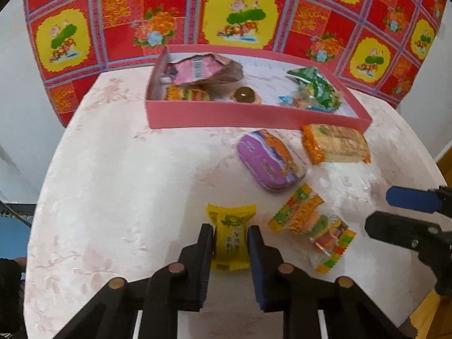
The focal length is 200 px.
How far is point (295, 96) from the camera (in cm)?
22.6
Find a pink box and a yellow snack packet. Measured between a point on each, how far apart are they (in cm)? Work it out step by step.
Pink box: at (255, 117), depth ≈ 18.6 cm
Yellow snack packet: at (230, 237), depth ≈ 11.7 cm
Difference in the image plane ≈ 9.9 cm
Depth difference = 18.6 - 11.7 = 6.9 cm
Straight-line distance = √(difference in the image plane² + depth difference²) = √(9.9² + 6.9²) = 12.1 cm
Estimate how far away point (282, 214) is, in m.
0.132
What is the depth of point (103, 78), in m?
0.232
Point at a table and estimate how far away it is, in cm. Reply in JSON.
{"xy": [114, 185], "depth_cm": 14.0}
